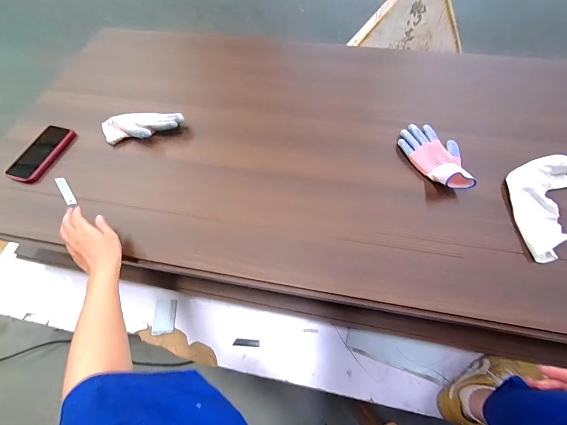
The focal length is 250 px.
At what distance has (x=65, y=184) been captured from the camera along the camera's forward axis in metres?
0.578

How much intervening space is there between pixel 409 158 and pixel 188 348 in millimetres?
715

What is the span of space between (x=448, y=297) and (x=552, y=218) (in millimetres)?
255

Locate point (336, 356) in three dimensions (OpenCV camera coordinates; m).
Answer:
(0.132, 0.360, 0.615)

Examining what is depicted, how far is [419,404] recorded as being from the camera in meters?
0.566

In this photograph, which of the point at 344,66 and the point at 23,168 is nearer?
the point at 23,168

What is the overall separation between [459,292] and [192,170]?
630 mm

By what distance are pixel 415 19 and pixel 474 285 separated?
1.030m

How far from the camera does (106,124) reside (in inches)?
24.76

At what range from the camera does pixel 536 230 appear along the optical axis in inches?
18.38

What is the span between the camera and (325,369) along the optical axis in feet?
1.984

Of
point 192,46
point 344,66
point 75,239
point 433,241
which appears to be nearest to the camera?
point 75,239

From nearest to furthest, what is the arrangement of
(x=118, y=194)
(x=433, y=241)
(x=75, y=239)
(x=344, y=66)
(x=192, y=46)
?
(x=75, y=239)
(x=433, y=241)
(x=118, y=194)
(x=192, y=46)
(x=344, y=66)

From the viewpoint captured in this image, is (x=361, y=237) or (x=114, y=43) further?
(x=114, y=43)

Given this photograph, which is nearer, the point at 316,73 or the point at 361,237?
the point at 361,237

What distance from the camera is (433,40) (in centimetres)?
98.4

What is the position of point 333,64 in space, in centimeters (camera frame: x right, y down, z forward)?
(22.0, -64.3, 108.6)

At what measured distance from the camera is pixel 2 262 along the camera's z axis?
0.759 meters

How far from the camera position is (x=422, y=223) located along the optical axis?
503 mm

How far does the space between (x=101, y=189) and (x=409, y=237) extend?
690mm

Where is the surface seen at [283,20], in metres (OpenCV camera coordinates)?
(-0.002, -1.238, 1.620)

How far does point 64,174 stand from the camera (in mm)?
592

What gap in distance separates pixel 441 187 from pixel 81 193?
2.621 feet
